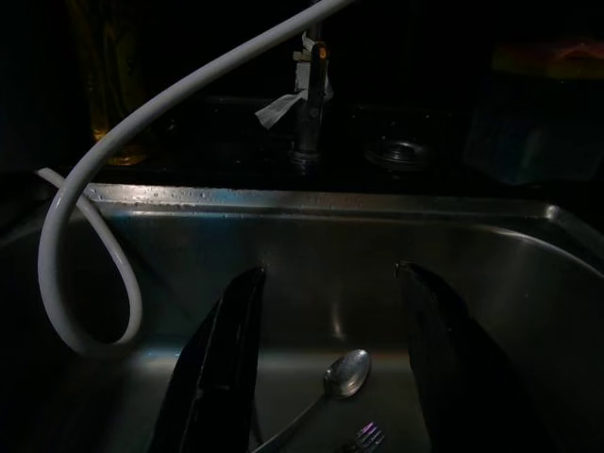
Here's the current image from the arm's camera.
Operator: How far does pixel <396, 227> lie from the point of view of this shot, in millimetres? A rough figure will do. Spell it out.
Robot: three hundred seventy-three millimetres
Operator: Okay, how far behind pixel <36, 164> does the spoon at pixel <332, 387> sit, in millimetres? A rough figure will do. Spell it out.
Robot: seventy millimetres
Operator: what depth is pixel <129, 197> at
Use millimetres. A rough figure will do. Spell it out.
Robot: three hundred fifty-six millimetres
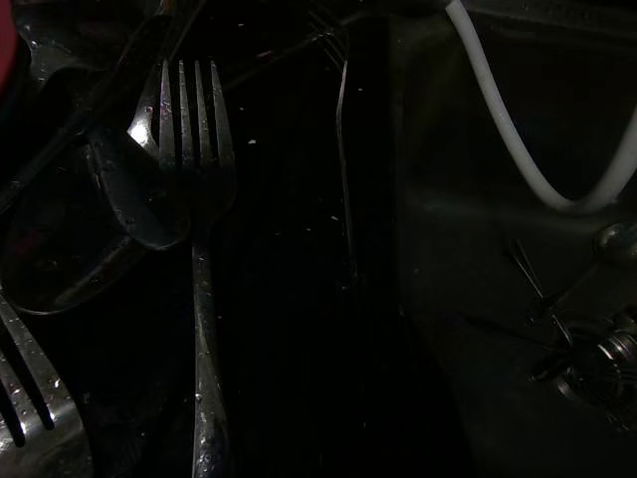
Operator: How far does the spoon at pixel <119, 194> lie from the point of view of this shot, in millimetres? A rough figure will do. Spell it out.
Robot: one hundred fourteen millimetres
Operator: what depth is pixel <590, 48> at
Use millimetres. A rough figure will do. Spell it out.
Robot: three hundred five millimetres
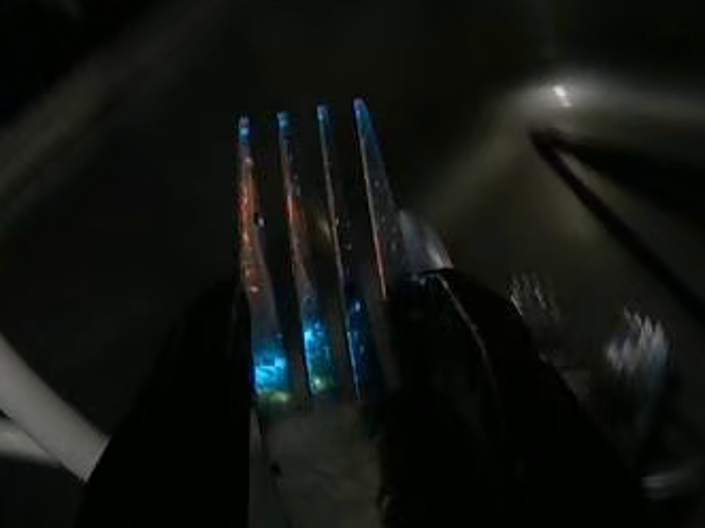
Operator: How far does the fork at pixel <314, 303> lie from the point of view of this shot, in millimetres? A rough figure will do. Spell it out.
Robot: one hundred seven millimetres
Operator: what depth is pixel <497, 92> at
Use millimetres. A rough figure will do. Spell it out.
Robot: five hundred twenty-three millimetres
